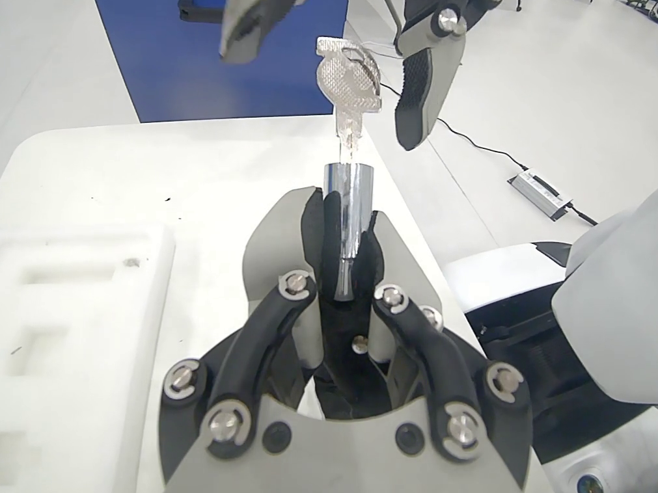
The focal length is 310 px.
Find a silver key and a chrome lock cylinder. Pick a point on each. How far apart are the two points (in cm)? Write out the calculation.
Silver key: at (349, 84), depth ~ 12.9 cm
Chrome lock cylinder: at (349, 208), depth ~ 11.6 cm
Gap in the image plane ~ 5.2 cm
Depth gap = 12.9 - 11.6 = 1.3 cm
Straight-line distance = sqrt(gap in the image plane**2 + depth gap**2) = sqrt(5.2**2 + 1.3**2) = 5.4 cm
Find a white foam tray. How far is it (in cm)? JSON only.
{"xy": [45, 324], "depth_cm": 29.0}
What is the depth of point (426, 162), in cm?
158.7
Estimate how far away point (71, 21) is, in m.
1.91
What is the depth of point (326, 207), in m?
0.12
